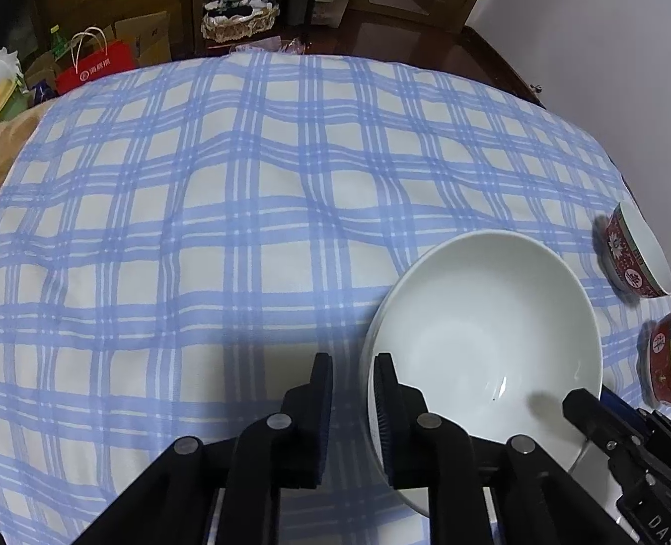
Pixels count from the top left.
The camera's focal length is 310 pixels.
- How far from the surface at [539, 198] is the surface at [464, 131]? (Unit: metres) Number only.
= 0.097
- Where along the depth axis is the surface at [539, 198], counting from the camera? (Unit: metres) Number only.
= 0.239
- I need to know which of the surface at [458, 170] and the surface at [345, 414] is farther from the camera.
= surface at [458, 170]
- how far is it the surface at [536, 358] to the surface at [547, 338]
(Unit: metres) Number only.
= 0.014
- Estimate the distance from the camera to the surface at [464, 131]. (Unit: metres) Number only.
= 0.255
